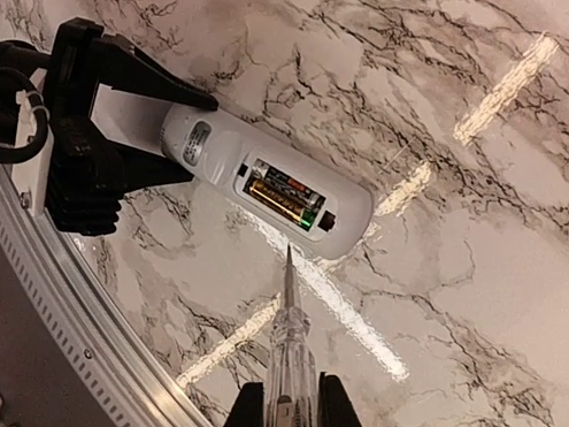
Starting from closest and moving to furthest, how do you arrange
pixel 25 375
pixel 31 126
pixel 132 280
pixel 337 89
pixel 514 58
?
pixel 31 126, pixel 514 58, pixel 337 89, pixel 132 280, pixel 25 375

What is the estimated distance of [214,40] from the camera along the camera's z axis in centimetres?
24.3

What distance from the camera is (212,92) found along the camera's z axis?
249 millimetres

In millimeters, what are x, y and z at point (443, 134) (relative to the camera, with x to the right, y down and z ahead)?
(85, -42, 198)

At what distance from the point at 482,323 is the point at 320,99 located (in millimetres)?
161

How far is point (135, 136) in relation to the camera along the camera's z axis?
28.1cm

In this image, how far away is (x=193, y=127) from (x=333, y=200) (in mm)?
95

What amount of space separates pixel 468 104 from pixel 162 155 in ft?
0.666

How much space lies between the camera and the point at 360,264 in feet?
0.746

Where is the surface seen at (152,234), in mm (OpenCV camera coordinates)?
(-99, 16, 286)

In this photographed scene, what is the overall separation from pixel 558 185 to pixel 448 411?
15.1 cm

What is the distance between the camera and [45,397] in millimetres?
404

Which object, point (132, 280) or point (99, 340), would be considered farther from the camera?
point (99, 340)

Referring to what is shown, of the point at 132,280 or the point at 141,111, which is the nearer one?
the point at 141,111

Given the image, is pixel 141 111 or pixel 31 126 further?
pixel 141 111

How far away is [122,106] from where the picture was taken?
282 mm

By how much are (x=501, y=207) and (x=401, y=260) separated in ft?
0.209

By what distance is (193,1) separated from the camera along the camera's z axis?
0.804 feet

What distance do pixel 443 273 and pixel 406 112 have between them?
0.092 metres

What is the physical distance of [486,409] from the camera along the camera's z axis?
207mm

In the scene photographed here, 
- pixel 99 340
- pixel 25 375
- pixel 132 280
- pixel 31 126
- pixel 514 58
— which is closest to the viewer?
pixel 31 126

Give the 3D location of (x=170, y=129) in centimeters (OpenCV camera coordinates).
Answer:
(-7.1, -5.2, 23.8)

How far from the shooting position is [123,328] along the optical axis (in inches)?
12.46
